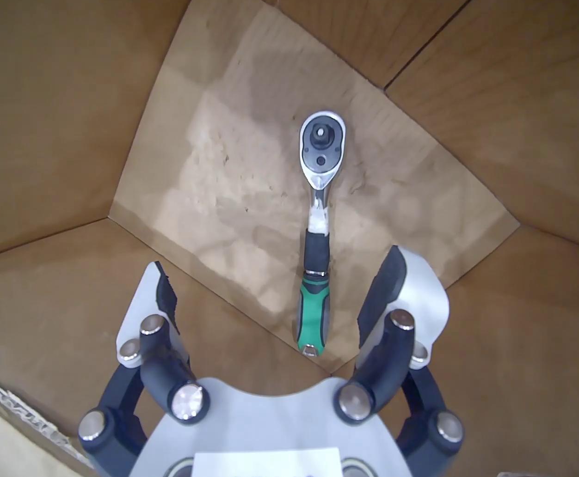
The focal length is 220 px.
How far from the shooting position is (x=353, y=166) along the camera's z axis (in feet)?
0.549

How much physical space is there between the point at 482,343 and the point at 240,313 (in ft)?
0.656

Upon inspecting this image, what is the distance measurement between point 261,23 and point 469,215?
8.09 inches

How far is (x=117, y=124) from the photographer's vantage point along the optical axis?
0.160 metres

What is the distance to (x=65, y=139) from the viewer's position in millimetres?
130

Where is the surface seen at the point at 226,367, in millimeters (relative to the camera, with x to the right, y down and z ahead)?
(-53, 109, 182)

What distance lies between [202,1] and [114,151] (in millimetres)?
132

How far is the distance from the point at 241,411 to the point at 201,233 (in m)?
0.167

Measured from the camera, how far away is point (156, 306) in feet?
0.288

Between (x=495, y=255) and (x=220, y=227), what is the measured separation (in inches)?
9.06

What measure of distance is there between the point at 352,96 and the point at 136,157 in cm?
18.6

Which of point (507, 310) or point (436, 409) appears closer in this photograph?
point (436, 409)

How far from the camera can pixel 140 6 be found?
118 mm

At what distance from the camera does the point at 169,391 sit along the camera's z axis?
6.1 centimetres

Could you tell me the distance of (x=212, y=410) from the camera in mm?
60

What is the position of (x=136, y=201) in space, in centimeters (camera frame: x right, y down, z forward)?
(-14.5, -3.4, 20.2)

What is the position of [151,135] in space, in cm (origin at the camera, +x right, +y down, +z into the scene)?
(-11.7, -8.6, 17.9)

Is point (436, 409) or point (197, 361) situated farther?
point (197, 361)

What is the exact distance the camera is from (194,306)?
20.4 cm

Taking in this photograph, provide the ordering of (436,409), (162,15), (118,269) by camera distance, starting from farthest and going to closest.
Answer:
1. (118,269)
2. (162,15)
3. (436,409)

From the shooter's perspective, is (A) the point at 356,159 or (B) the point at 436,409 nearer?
(B) the point at 436,409

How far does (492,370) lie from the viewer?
5.18 inches

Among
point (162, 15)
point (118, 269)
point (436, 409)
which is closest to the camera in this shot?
point (436, 409)
